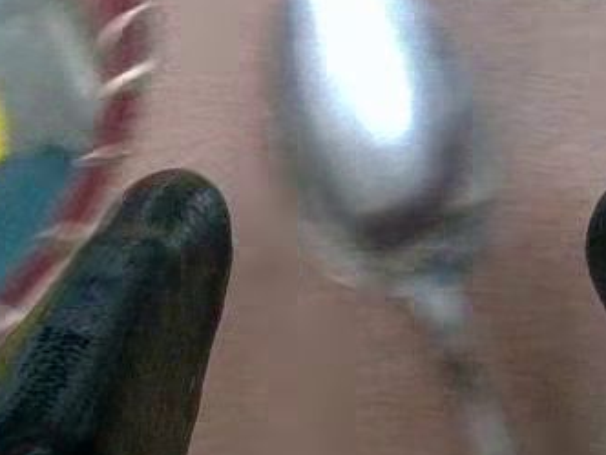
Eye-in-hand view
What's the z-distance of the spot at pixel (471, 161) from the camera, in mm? 141 millimetres
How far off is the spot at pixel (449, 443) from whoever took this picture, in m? 0.121 metres
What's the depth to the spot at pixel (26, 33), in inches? 14.9 inches
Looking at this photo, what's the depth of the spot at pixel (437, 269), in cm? 13.4 centimetres
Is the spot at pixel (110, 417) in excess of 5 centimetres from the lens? yes
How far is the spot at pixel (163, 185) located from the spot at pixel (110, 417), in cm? 4.0 centimetres
